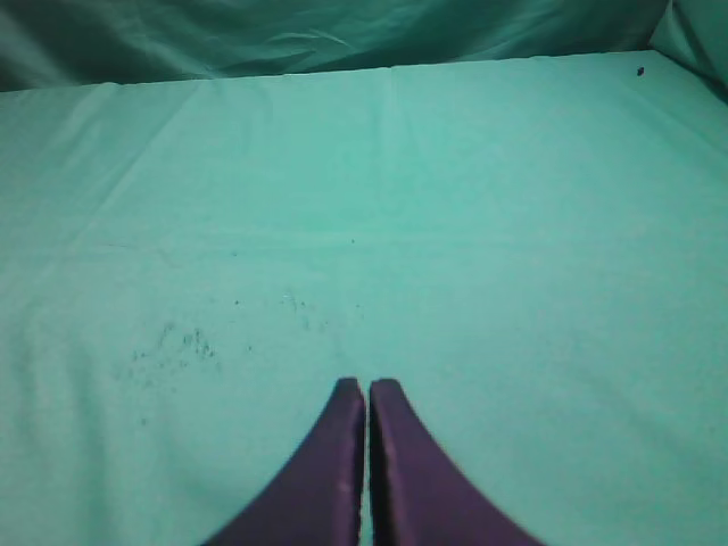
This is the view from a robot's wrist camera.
the camera and the surface at (501, 290) less than 200 mm apart? Reply YES or NO.
Answer:
NO
The surface at (69, 400) vs the surface at (305, 218): is the first one farther from the camera? Reply YES or NO.
Answer:
NO
What's the camera depth reading for the surface at (712, 322)?
Answer:
304 mm
Let me know the depth of the surface at (400, 218).
Answer:
414 mm
Checking: how far is the surface at (29, 284) from my camera right now?
Answer:
394 mm
I'd like the distance from the camera to the surface at (396, 183).
Answer:
454 mm
What's the straight distance from the surface at (305, 218) over to the surface at (501, 290)?
Answer:
163 mm
